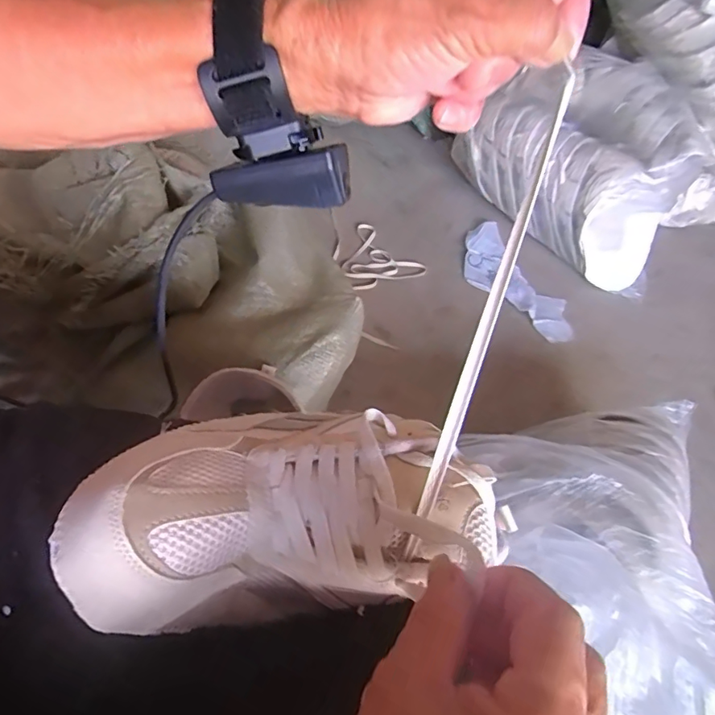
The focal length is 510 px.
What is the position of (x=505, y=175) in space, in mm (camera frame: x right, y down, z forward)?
(289, -357, 995)

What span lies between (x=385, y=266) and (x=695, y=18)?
602mm

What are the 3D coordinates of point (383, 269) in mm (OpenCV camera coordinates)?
(49, -165, 952)

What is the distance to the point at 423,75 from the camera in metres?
0.207

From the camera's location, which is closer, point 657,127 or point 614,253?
point 657,127

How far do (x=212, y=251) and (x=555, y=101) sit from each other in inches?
27.15

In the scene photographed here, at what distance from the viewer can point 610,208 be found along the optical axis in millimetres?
872

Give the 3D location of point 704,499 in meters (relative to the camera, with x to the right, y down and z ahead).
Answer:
(0.493, 0.202, 0.722)

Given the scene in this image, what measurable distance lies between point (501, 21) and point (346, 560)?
0.771 feet

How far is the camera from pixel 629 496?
51.2 centimetres

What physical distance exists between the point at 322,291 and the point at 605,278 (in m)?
0.612

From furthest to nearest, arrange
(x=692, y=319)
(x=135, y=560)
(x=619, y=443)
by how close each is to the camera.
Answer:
(x=692, y=319) > (x=619, y=443) > (x=135, y=560)

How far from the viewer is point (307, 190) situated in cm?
26.3

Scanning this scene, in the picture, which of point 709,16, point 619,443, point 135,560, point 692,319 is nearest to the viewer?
point 135,560

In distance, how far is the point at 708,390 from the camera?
83.0 centimetres

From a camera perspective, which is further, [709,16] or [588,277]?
[588,277]

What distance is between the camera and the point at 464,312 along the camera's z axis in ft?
2.955

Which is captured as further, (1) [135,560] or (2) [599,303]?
(2) [599,303]

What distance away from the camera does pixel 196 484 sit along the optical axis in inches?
9.30

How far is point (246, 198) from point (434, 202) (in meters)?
0.867

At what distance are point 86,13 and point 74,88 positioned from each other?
0.097 feet

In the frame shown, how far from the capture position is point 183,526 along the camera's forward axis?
0.723 ft

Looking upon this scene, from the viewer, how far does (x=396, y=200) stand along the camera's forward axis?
1.075m
